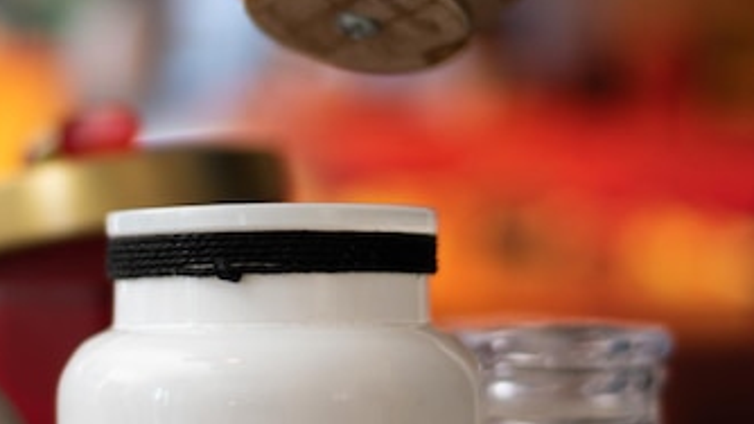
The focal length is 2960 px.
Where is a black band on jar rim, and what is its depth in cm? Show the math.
Position in the image: (269, 253)
Edge pixels: (107, 255), (436, 251)
Size in pixels = √((436 - 107)² + (255 - 251)²) = 329 px
Real size ≈ 6.9 cm
Depth = focal length × real size / size in pixels = 2960 × 6.9 / 329 = 62.1 cm
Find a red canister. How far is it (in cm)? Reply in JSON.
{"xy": [50, 274], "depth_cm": 73.5}
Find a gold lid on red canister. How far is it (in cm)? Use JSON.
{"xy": [73, 199], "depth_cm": 71.9}
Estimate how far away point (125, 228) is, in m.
0.641
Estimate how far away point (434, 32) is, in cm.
68.2
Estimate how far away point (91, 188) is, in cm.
71.9
